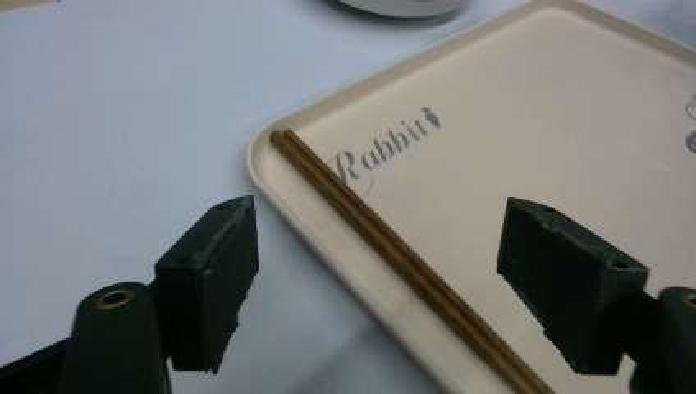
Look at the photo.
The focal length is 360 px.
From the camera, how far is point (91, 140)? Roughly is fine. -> About 211 mm.
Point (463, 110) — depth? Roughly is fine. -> About 253 mm.
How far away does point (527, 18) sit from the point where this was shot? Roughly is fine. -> About 347 mm.
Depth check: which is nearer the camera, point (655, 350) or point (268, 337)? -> Point (655, 350).
